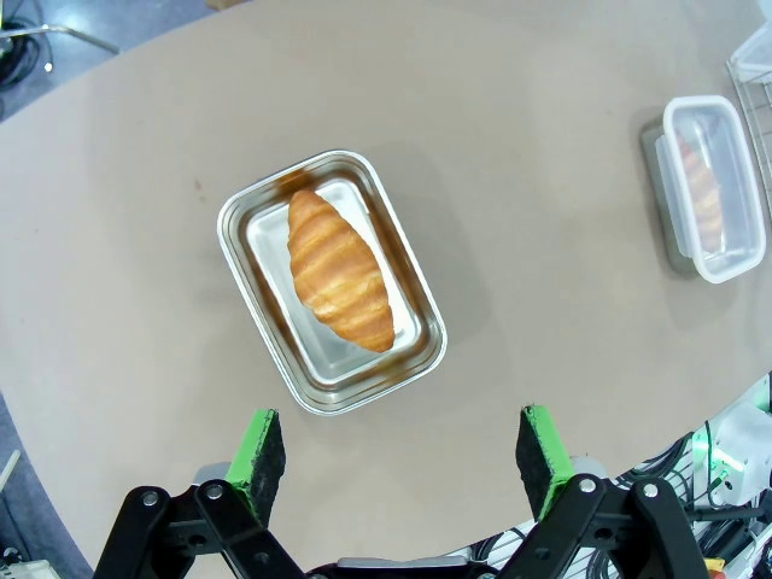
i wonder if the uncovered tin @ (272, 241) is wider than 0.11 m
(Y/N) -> Y
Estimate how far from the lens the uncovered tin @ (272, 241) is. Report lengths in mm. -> 363 mm
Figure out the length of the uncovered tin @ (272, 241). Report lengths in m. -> 0.202 m
